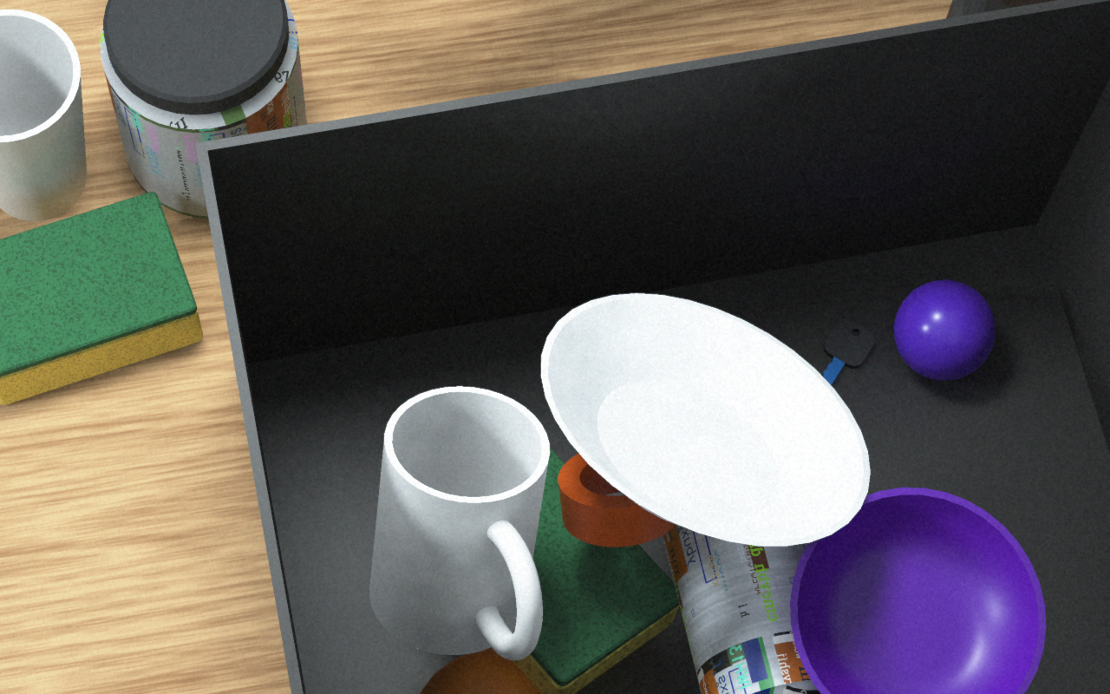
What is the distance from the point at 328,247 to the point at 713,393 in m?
0.180

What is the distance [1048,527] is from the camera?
3.819 feet

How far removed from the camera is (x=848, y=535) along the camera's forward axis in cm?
101.5

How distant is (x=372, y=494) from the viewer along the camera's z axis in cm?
115.7

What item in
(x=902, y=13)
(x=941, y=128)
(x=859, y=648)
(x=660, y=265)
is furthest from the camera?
(x=902, y=13)

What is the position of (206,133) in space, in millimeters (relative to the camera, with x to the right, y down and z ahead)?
(-157, -97, 1125)

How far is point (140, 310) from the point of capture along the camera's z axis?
114.9 centimetres

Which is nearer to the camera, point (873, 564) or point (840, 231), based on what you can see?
point (873, 564)

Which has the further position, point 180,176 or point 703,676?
point 180,176

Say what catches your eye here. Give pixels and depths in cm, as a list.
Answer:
- mug (460, 541): 96.5 cm
- ball (944, 330): 115.2 cm

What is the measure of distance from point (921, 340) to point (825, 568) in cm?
18.2

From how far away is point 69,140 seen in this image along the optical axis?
1148 mm

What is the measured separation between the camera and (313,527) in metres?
1.149

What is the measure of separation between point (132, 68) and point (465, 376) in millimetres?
213

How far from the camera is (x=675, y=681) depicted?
1128 mm

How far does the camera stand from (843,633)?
1.014 meters

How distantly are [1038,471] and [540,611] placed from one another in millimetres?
325

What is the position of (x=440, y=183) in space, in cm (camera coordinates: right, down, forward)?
(-4.8, -6.9, 104.9)
